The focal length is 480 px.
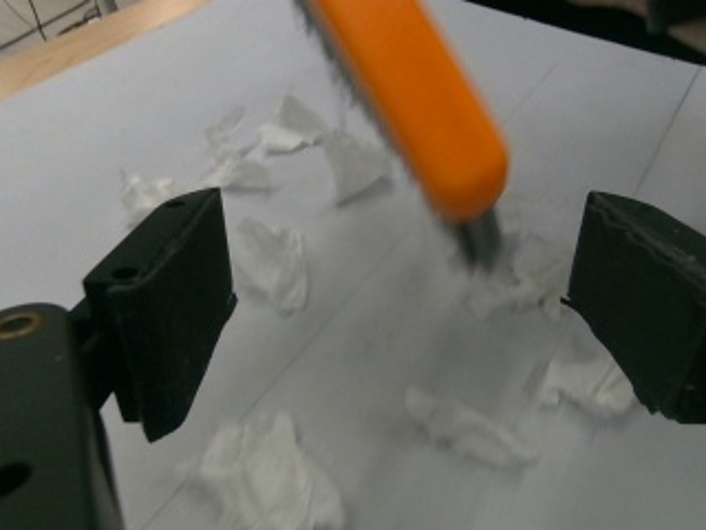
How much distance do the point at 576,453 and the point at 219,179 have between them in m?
0.23

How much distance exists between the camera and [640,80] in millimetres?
351

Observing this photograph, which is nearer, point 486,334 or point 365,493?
point 365,493

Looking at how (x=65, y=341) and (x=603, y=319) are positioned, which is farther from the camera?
(x=603, y=319)

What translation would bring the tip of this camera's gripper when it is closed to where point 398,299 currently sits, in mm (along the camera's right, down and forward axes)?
(13, 21, 123)

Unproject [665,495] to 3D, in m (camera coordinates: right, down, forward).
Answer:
(0.116, 0.086, 0.172)

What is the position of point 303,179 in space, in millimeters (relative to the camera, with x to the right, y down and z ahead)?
(-29, -50, 284)

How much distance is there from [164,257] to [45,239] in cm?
22.2

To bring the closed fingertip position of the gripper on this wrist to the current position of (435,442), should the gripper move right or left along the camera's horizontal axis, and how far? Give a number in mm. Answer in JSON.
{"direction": "right", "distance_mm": 23}

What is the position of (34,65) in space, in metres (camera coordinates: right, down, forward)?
(-0.268, -0.168, 0.412)

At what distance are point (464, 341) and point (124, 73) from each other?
1.048ft

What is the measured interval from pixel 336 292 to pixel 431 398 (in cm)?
6.9

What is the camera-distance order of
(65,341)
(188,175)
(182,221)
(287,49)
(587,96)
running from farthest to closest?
1. (287,49)
2. (587,96)
3. (188,175)
4. (182,221)
5. (65,341)

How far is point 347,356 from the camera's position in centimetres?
21.2

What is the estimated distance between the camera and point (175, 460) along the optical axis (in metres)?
0.19

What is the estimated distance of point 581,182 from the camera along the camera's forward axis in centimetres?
27.9

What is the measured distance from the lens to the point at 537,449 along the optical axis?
18.4 centimetres

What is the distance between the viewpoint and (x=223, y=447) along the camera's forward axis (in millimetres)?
184

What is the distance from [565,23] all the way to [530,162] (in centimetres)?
20.5

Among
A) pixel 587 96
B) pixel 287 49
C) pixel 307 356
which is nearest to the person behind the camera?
pixel 307 356

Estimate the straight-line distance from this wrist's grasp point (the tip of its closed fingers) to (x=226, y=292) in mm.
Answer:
39

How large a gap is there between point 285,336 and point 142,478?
7.7cm

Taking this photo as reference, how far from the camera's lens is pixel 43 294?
0.777ft

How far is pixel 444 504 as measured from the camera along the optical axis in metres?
0.17

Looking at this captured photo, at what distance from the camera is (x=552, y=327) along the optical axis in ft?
0.71

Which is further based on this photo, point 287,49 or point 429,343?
point 287,49

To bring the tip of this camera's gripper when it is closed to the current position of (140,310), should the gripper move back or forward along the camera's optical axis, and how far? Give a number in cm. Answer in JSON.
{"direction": "back", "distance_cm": 3.3}
